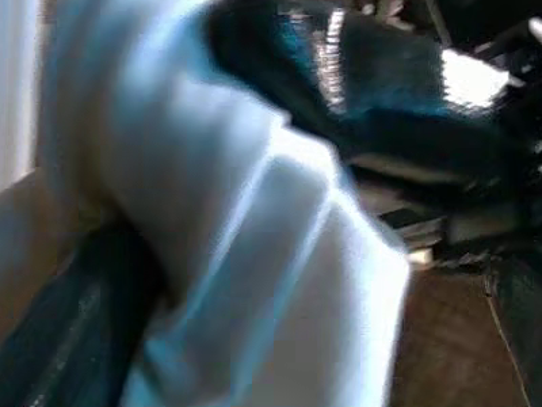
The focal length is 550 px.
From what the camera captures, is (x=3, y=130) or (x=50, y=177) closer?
(x=50, y=177)

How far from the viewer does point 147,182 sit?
0.075 m

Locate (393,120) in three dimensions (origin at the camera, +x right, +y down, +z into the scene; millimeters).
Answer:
(18, -12, 83)

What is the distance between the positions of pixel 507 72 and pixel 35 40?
0.679 ft

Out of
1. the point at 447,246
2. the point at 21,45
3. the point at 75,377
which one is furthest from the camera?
the point at 21,45

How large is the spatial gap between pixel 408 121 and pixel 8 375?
0.063 metres

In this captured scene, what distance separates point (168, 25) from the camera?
0.247ft

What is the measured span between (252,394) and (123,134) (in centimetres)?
3.9

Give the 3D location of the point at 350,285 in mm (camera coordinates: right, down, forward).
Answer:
(11, 11, 74)

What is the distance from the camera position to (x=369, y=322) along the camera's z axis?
0.075 metres

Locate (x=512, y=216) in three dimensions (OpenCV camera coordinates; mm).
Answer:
(52, 3, 117)

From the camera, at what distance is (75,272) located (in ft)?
0.238

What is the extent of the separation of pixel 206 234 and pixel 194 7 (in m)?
0.032

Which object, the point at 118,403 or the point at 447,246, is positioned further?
the point at 447,246

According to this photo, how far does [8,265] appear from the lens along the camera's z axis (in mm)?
97

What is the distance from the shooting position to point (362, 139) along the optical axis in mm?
81

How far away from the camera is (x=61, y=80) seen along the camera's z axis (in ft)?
0.253

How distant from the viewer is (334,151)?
0.079 m

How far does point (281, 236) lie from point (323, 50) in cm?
2.6

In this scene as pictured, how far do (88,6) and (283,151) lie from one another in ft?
0.109

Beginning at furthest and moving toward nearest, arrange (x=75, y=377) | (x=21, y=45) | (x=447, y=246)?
1. (x=21, y=45)
2. (x=447, y=246)
3. (x=75, y=377)

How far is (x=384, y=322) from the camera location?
0.250 ft

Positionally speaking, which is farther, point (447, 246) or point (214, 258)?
point (447, 246)
